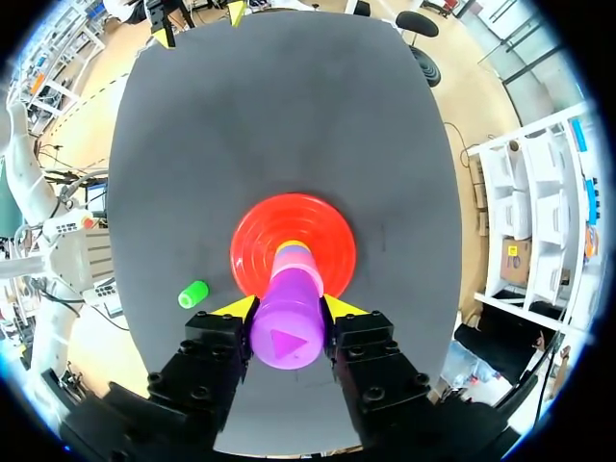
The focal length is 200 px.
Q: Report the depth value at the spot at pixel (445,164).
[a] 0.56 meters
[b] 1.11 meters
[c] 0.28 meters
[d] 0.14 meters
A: [c] 0.28 meters
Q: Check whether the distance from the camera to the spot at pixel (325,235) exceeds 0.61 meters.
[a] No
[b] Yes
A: [a] No
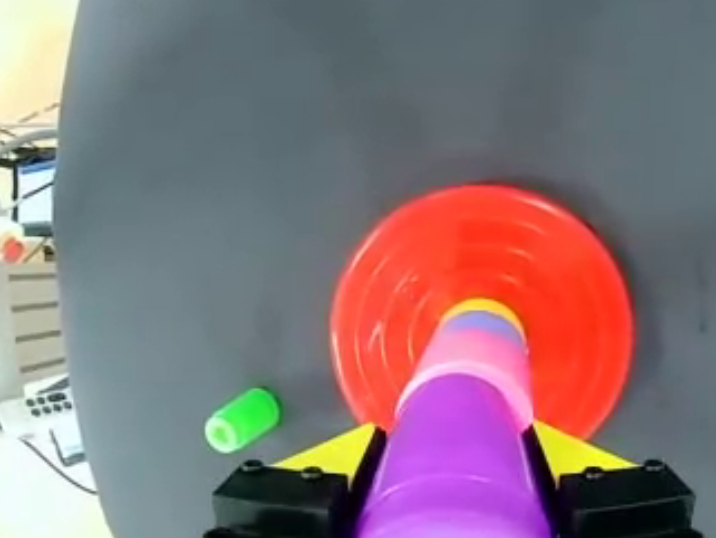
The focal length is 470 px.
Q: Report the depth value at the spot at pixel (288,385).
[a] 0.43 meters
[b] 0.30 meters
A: [b] 0.30 meters
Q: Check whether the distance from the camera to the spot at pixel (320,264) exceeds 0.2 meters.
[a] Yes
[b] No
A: [a] Yes
